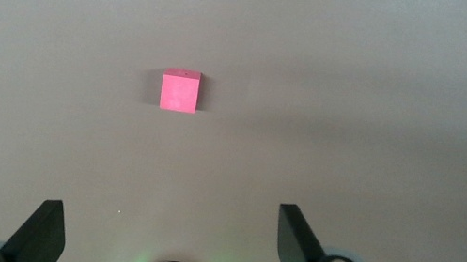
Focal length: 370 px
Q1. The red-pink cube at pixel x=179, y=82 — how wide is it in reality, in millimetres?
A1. Edge to edge, the red-pink cube at pixel x=179, y=82 spans 60mm.

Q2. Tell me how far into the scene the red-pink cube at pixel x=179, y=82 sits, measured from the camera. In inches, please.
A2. The z-distance from the camera to the red-pink cube at pixel x=179, y=82 is 23.6in.

